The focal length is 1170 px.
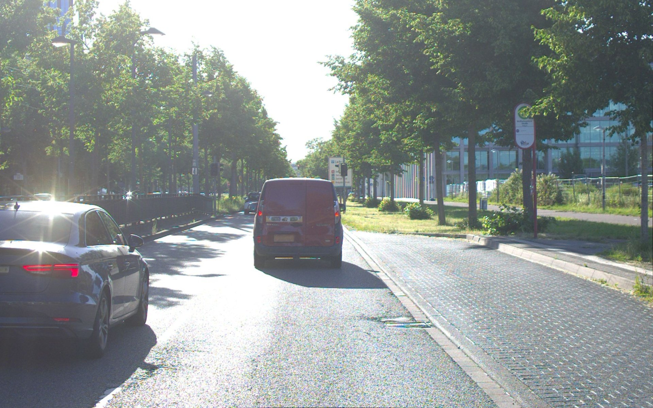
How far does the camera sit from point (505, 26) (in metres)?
29.6

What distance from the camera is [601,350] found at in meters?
10.9

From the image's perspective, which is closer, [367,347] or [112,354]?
[112,354]

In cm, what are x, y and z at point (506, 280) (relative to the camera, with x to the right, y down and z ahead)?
(293, 129, 1872)

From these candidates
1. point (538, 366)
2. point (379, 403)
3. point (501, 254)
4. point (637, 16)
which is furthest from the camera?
point (501, 254)

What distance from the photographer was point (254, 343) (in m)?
11.7

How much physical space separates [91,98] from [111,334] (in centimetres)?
2060

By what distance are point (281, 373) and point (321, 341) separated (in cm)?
220

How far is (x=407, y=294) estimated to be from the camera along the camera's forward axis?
57.3ft

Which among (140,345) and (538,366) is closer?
(538,366)

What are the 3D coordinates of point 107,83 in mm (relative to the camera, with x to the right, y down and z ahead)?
(-5698, -3046, 30643)

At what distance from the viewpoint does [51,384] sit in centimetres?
907

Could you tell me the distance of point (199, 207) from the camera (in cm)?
5101

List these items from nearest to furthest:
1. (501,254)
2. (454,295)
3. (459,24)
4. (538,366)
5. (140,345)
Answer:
1. (538,366)
2. (140,345)
3. (454,295)
4. (501,254)
5. (459,24)

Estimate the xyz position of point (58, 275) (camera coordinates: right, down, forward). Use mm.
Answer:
(-2113, 601, 9261)

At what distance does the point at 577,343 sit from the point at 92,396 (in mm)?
5130

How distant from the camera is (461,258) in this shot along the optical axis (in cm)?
2473

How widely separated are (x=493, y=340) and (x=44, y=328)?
4803 millimetres

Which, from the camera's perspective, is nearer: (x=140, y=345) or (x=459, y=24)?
(x=140, y=345)

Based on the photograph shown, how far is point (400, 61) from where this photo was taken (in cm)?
4042

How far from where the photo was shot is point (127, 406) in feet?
27.2

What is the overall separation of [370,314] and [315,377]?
5145 millimetres

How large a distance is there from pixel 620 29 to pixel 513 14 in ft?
31.1
